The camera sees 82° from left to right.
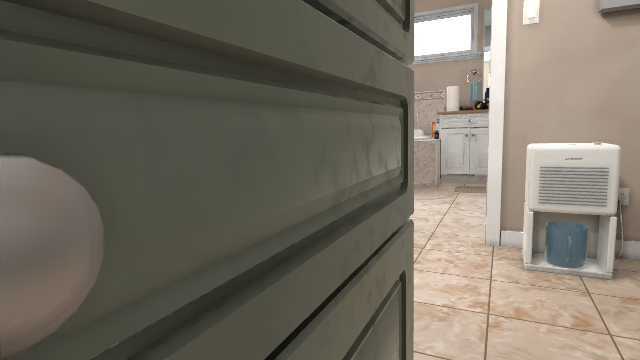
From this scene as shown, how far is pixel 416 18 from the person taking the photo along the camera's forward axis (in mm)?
4793

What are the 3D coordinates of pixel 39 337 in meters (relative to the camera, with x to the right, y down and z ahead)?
(-0.044, 0.025, 0.058)

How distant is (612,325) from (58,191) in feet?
5.165

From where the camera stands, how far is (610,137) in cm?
174.9

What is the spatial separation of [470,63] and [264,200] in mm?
4997

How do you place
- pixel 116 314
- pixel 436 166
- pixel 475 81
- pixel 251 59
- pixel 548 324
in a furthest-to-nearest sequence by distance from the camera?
pixel 475 81 → pixel 436 166 → pixel 548 324 → pixel 251 59 → pixel 116 314

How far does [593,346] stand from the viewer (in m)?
1.085

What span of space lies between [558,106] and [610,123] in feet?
0.754

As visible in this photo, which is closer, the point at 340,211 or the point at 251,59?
the point at 251,59

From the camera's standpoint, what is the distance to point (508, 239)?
198.8cm

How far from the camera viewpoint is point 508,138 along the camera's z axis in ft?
6.353

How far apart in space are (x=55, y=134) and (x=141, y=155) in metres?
0.022

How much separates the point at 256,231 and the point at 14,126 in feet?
0.304

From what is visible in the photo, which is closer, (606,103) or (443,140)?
(606,103)

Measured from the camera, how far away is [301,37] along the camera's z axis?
0.180 metres

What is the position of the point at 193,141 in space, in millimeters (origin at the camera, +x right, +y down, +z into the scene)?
(-41, -12, 119)

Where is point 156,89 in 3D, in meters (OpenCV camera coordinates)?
(-0.049, -0.027, 0.111)

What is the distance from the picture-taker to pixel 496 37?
188.8 centimetres

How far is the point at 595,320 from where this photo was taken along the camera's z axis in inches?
48.35

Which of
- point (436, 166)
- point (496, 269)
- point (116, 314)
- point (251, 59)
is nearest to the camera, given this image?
point (116, 314)

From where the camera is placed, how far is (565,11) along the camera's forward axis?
1.761 m

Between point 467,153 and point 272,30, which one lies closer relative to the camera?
point 272,30

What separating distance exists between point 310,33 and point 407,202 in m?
0.252
